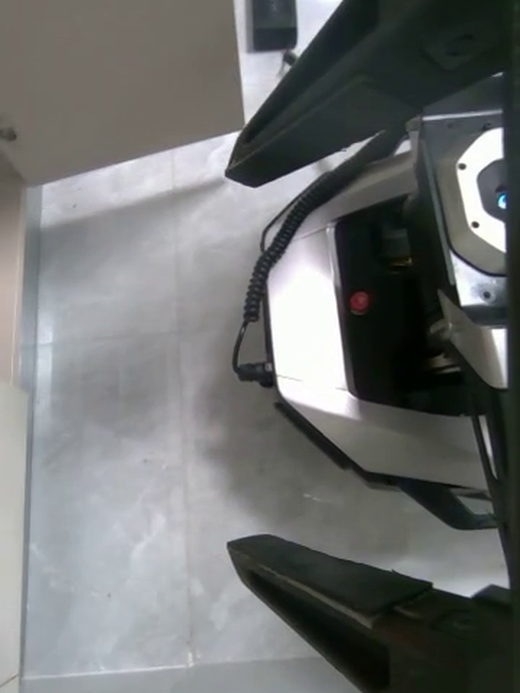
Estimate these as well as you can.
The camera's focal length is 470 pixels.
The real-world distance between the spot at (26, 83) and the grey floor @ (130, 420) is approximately 21 inches.
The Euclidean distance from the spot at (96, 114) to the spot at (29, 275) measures 12 inches.
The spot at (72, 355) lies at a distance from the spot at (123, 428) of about 7 inches.
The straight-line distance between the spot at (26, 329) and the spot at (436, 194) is 27 inches.
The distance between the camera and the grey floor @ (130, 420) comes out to 33 inches.
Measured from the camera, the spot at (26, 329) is 33 inches away.
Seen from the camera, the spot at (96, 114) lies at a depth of 31 inches.
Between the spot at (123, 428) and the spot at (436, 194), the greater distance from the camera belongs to the spot at (123, 428).
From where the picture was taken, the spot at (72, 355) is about 35 inches away.
